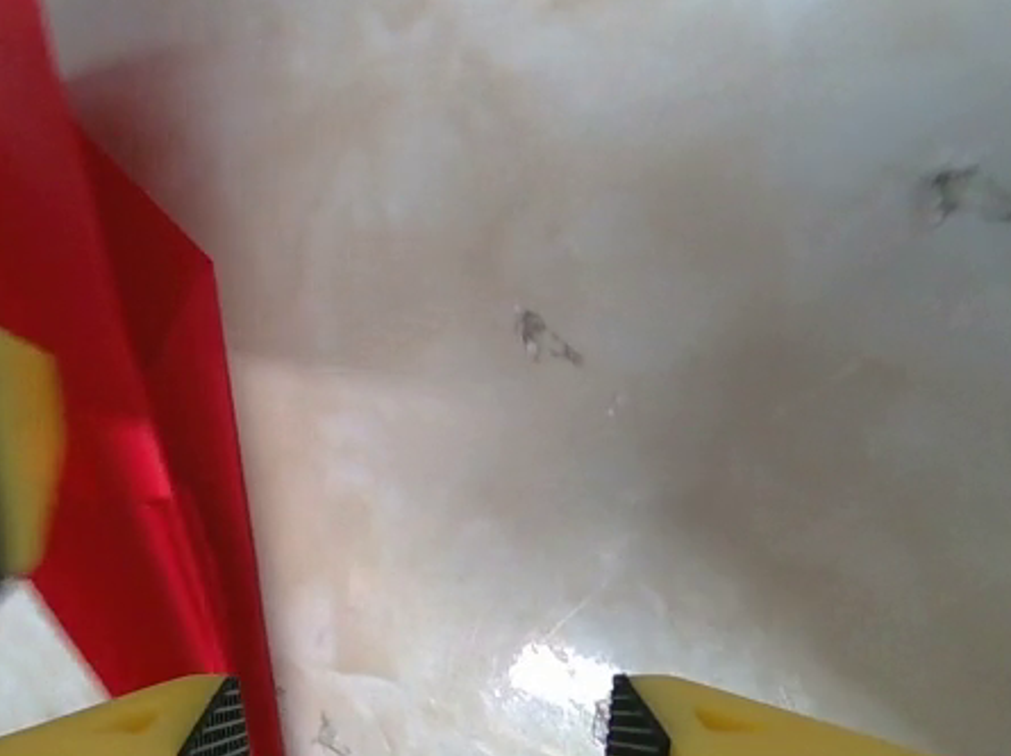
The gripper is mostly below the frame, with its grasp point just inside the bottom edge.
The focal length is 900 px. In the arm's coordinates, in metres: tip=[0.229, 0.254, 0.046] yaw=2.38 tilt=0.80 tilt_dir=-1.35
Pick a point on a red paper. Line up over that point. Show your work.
Red paper: pixel (162, 484)
Spot straight below the gripper: (599, 634)
Offset right in the picture ≈ -0.085 m
Offset up in the picture ≈ 0.013 m
Picture right, in the arm's axes = (cos(yaw), sin(yaw)) = (cos(2.38), sin(2.38)) = (-0.724, 0.690)
Picture up, in the arm's axes = (-sin(yaw), cos(yaw)) = (-0.690, -0.724)
Move = offset right · picture right + offset up · picture up = -0.085 · (-0.724, 0.690) + 0.013 · (-0.690, -0.724) = (0.053, -0.068) m
Goal = tip + move = (0.229, 0.254) + (0.053, -0.068) = (0.282, 0.186) m
Length of the move = √(0.053² + (-0.068)²) = 0.086 m
Lined up before moving (within 0.02 m)? 0.086 ≥ 0.02, so no
